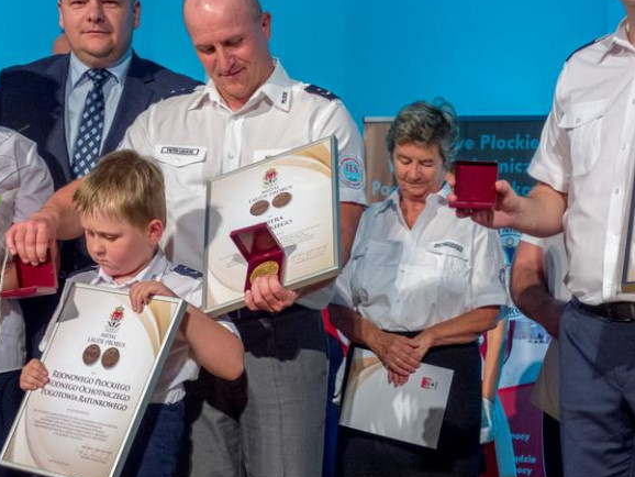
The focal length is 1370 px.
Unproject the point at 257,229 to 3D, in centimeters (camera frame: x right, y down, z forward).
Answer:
(-12, -2, 269)

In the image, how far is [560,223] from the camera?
3.00 meters

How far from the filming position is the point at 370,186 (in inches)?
235

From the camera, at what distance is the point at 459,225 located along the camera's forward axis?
4110mm

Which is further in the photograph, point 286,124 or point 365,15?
point 365,15

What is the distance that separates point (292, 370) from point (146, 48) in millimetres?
4749

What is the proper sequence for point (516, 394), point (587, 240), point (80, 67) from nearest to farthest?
point (587, 240) → point (80, 67) → point (516, 394)

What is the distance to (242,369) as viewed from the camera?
2.82m

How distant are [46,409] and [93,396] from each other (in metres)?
0.12

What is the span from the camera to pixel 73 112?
11.6ft

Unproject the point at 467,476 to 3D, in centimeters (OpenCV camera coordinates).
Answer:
(45, 71, 410)

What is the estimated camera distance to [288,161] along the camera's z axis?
280cm

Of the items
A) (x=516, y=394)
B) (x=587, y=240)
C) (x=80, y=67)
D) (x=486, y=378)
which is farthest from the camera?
(x=516, y=394)

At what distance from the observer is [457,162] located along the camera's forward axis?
2650mm

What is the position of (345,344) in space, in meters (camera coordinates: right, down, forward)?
(0.12, 0.46, 6.00)

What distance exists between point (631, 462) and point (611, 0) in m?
4.09

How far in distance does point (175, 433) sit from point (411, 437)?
49.4 inches

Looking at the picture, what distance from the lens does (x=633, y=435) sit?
2.82 meters

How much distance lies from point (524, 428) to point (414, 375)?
2213 millimetres

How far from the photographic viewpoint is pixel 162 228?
286 centimetres

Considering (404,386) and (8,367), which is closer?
(8,367)

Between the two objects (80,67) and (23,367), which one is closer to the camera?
(23,367)

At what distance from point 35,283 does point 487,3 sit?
14.5ft
